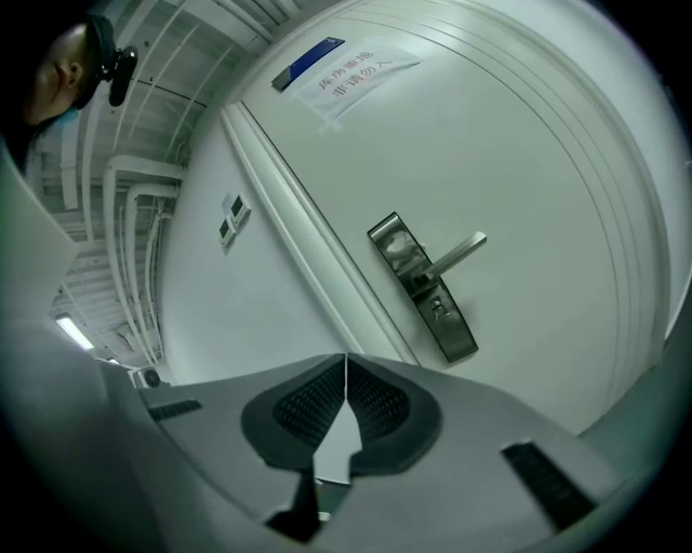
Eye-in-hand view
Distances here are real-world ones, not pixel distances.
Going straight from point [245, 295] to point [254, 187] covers 352 mm.
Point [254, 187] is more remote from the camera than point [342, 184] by 98 mm.
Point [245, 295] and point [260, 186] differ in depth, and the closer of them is point [260, 186].
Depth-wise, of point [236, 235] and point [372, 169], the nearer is point [372, 169].
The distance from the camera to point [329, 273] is 356 mm.
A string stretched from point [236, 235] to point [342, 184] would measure 405 mm.
